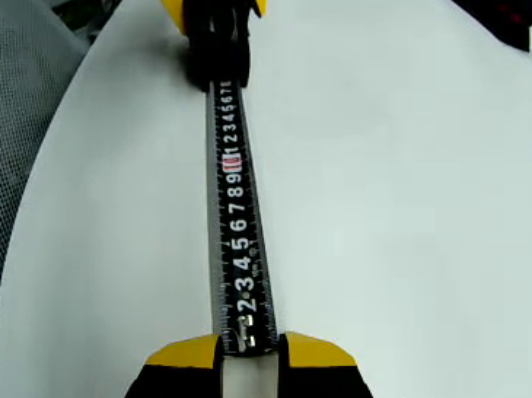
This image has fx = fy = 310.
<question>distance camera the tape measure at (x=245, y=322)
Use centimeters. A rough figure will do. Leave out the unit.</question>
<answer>12</answer>
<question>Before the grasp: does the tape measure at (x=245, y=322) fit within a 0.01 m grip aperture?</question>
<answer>no</answer>
